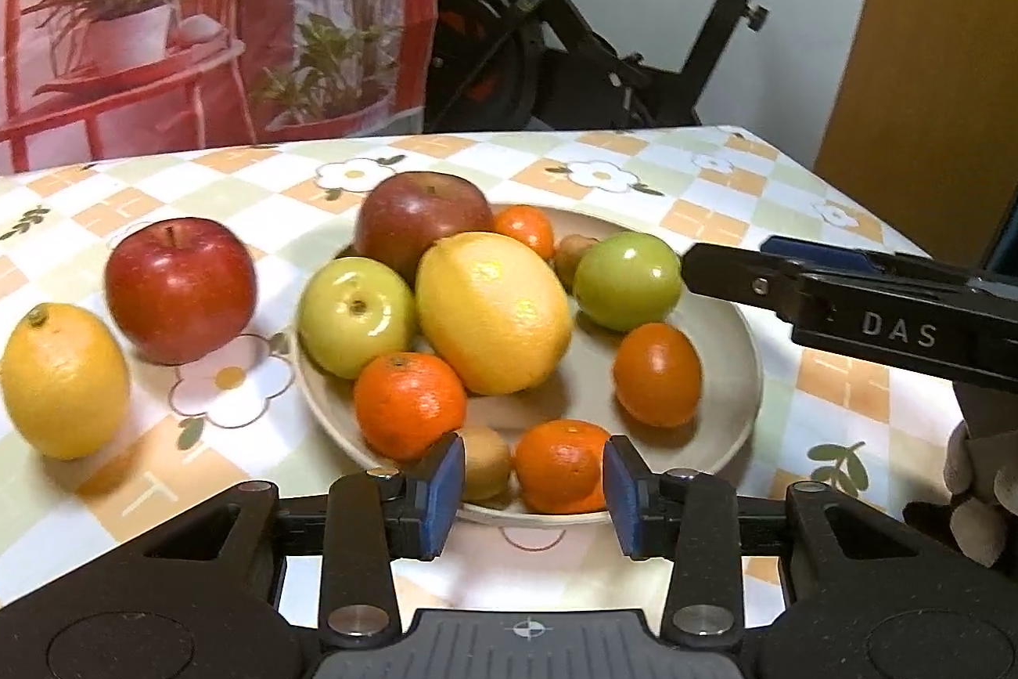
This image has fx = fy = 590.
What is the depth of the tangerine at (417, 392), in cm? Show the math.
Physical size ≈ 3.8 cm
Opposite edges: (363, 435), (450, 367)
Size in the image = √((450 − 363)² + (435 − 367)²) = 110 px
Depth = focal length × physical size ÷ size in the image = 590 × 3.8 ÷ 110 = 20.4 cm
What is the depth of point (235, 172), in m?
0.378
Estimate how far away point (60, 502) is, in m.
0.159
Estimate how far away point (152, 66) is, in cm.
68.5
